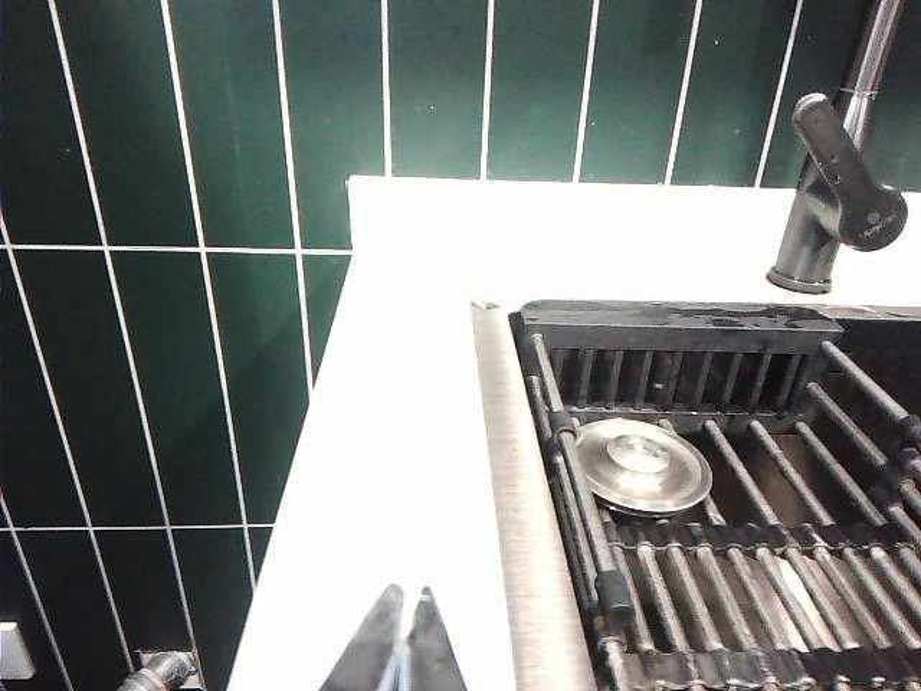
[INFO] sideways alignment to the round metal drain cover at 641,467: 105 mm to the right
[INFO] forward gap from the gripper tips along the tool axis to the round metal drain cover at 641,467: 236 mm
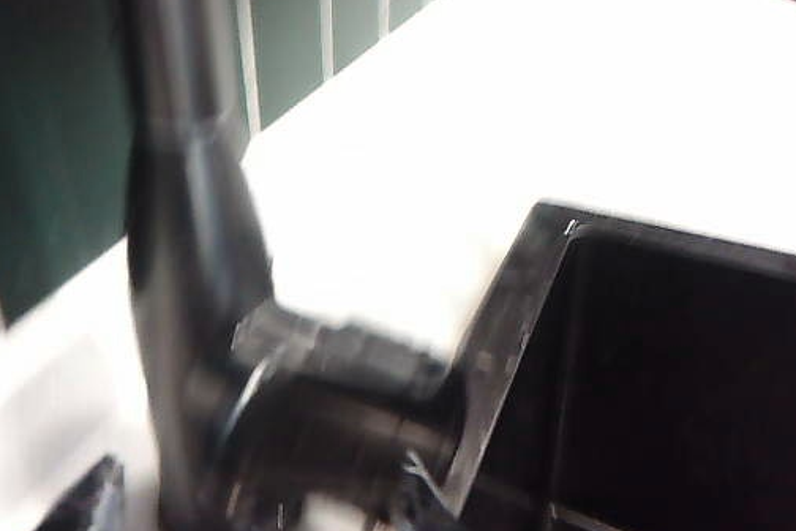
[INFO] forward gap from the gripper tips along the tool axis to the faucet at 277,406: 64 mm
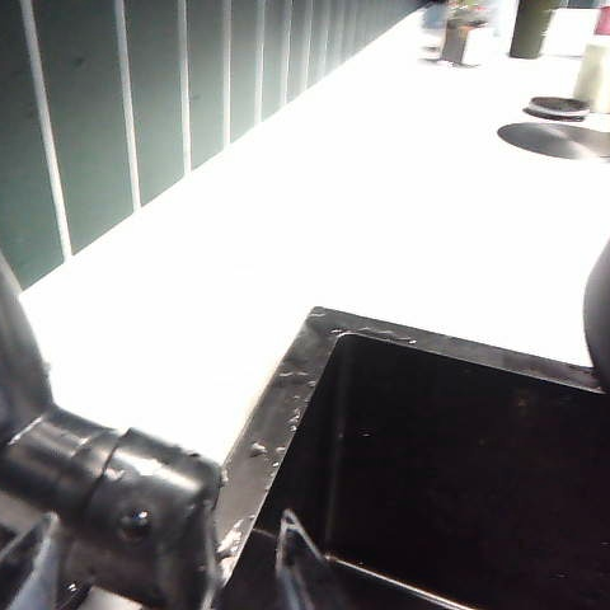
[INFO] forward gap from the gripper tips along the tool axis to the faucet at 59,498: 45 mm
